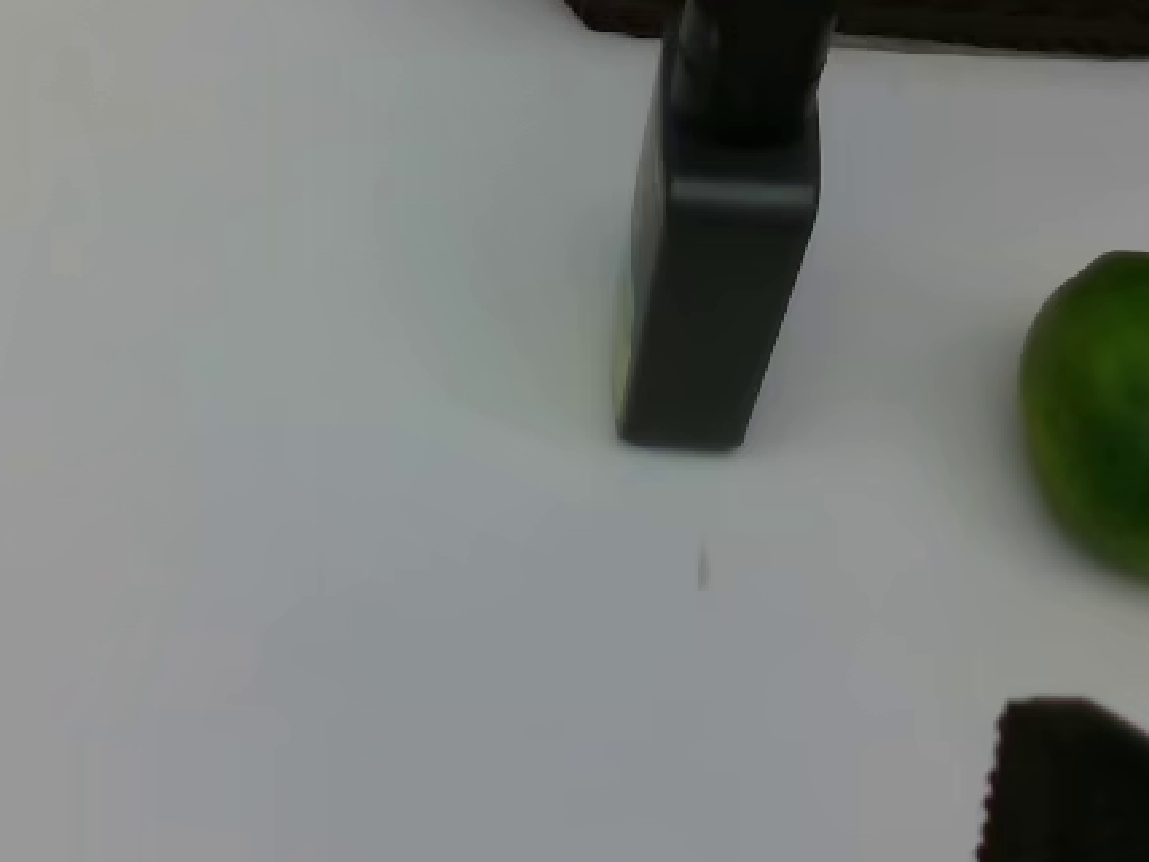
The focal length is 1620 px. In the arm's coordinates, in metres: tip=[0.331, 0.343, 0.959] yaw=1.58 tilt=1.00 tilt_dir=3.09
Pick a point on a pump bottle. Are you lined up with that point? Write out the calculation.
Pump bottle: at (723, 248)
Where the gripper would land if lowered straight down: below the picture
Gap right in the picture ≈ 0.082 m
Gap up in the picture ≈ 0.176 m
Picture right, in the arm's axes = (cos(yaw), sin(yaw)) = (cos(1.58), sin(1.58)) = (-0.009, 1.000)
Picture up, in the arm's axes = (-sin(yaw), cos(yaw)) = (-1.000, -0.009)
Move = gap right * picture right + gap up * picture up = 0.082 * (-0.009, 1.000) + 0.176 * (-1.000, -0.009) = (-0.177, 0.080) m
Target = tip + move = (0.331, 0.343) + (-0.177, 0.080) = (0.154, 0.423) m
Length of the move = sqrt((-0.177)^2 + 0.080^2) = 0.194 m
Lined up (within 0.02 m)? 0.194 >= 0.02, so no
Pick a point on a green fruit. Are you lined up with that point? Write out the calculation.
Green fruit: at (1144, 414)
Where the gripper would land if lowered straight down: below the picture
Gap right in the picture ≈ 0.186 m
Gap up in the picture ≈ 0.158 m
Picture right, in the arm's axes = (cos(yaw), sin(yaw)) = (cos(1.58), sin(1.58)) = (-0.009, 1.000)
Picture up, in the arm's axes = (-sin(yaw), cos(yaw)) = (-1.000, -0.009)
Move = gap right * picture right + gap up * picture up = 0.186 * (-0.009, 1.000) + 0.158 * (-1.000, -0.009) = (-0.160, 0.185) m
Target = tip + move = (0.331, 0.343) + (-0.160, 0.185) = (0.171, 0.528) m
Length of the move = sqrt((-0.160)^2 + 0.185^2) = 0.245 m
Lined up (within 0.02 m)? 0.245 >= 0.02, so no
